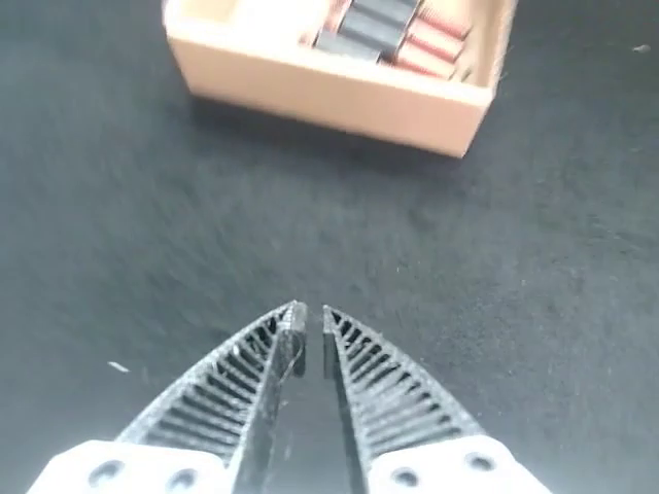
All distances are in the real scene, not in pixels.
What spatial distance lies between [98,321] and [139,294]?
0.85 inches

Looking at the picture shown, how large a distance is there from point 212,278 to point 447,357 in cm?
11.8

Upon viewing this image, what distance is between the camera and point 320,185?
25.4 cm

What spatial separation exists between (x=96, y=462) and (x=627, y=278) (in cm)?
24.1

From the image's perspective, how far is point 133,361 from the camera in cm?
21.3

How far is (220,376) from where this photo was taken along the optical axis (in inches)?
3.99

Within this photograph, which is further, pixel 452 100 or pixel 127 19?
pixel 127 19

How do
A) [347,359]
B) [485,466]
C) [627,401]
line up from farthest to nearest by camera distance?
1. [627,401]
2. [347,359]
3. [485,466]

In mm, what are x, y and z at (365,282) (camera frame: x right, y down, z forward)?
(20, 21, 229)

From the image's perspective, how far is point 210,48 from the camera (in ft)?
0.769

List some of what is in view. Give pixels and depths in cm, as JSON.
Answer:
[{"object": "box", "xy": [330, 93], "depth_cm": 23.7}]

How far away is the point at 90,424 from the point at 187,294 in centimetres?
6.8

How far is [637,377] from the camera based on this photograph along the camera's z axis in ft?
0.682

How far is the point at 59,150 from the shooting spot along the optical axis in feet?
0.868

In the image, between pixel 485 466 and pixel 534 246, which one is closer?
pixel 485 466

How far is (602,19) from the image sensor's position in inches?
12.16

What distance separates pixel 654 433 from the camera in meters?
0.197

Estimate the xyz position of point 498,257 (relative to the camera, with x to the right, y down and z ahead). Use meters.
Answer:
(0.087, 0.009, 0.234)
